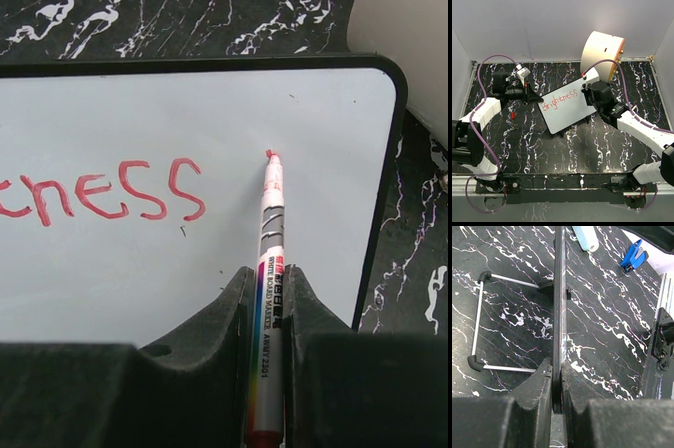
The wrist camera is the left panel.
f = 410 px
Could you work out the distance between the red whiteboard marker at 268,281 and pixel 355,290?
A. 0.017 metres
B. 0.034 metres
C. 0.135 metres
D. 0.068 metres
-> C.
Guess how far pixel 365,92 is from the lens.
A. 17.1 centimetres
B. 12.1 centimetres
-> A.
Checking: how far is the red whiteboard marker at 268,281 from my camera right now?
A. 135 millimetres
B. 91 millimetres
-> A.
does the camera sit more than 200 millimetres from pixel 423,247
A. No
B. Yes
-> B.
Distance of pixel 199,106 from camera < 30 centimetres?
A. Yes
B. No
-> A.
